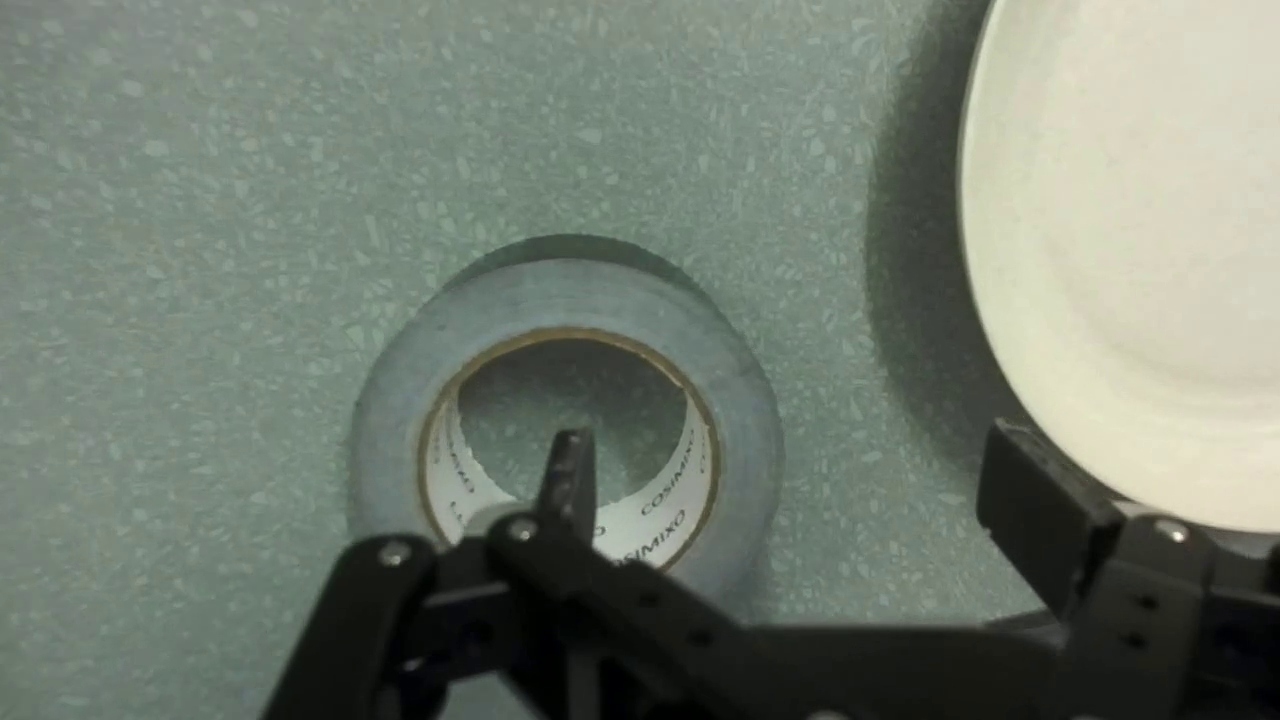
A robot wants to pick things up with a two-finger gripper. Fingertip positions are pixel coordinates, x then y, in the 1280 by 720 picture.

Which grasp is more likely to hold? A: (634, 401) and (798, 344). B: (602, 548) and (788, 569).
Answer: A

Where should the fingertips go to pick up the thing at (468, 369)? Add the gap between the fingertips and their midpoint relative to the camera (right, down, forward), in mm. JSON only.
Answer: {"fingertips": [[589, 354], [619, 208]], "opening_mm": 44, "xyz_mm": [-12, -23, 214]}

